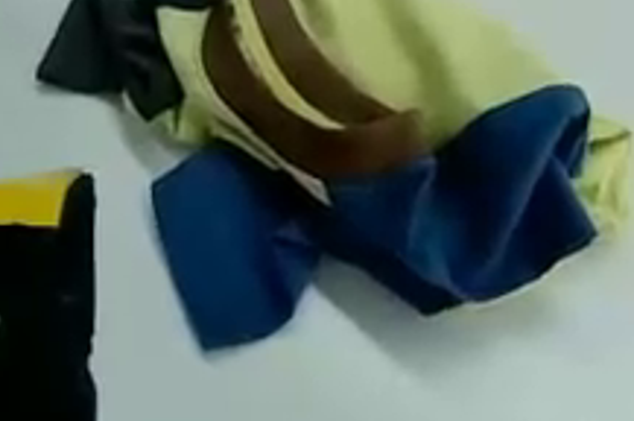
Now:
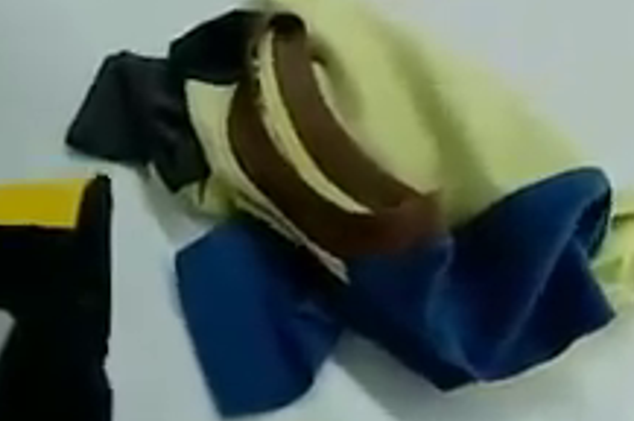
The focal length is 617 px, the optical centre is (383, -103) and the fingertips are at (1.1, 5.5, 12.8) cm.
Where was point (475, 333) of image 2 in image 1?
[459, 255]
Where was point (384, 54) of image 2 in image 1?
out of view
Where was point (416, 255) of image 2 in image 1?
[395, 176]
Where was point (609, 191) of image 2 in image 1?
[587, 110]
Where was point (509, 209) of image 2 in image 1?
[488, 127]
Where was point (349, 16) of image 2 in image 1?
out of view
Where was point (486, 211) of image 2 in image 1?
[464, 130]
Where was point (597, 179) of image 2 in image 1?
[575, 97]
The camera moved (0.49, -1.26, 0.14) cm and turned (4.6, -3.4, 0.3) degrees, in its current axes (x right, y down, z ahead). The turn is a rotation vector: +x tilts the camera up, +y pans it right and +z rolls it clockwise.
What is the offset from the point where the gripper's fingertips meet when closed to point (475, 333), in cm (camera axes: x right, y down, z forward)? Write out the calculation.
In image 1: (459, 255)
Lens distortion: too large to triangulate
Depth ≈ 16.9 cm
Right of the camera ≈ 3.1 cm
Down from the camera ≈ 14.7 cm
From the fingertips = (right, down, depth) - fingertips = (3.1, 14.7, 16.9) - (1.1, 5.5, 12.8) = (2.0, 9.2, 4.1) cm
Between the fingers? no
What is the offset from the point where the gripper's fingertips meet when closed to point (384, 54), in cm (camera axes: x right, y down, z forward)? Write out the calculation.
In image 1: out of view, so can't triangulate
Depth ≈ 27.7 cm
Right of the camera ≈ 0.0 cm
Down from the camera ≈ 7.2 cm
From the fingertips = (right, down, depth) - fingertips = (0.0, 7.2, 27.7) - (1.1, 5.5, 12.8) = (-1.1, 1.7, 14.9) cm
Between the fingers? no
